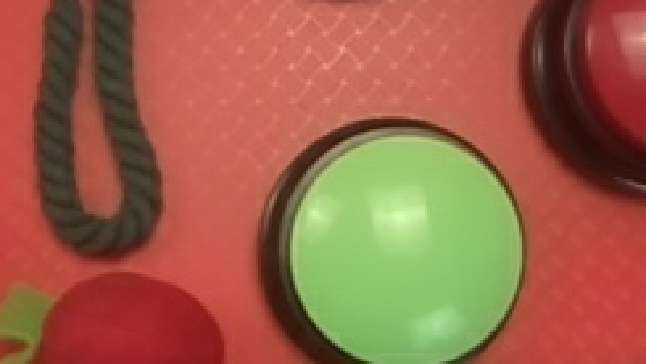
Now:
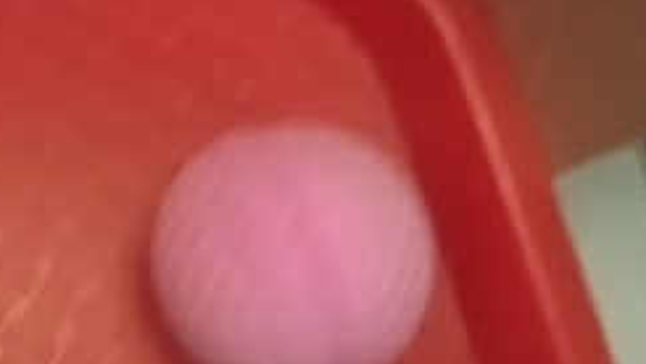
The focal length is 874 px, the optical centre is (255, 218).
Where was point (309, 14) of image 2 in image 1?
out of view
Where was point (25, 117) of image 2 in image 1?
out of view
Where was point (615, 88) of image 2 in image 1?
out of view
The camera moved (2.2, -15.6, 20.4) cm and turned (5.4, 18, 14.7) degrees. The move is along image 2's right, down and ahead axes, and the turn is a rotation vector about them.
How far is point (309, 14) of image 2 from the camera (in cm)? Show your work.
Match in image 1: out of view, so can't triangulate
Depth by eye: about 16.5 cm
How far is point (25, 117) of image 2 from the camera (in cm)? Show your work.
Match in image 1: out of view, so can't triangulate
Depth by eye: about 14.5 cm
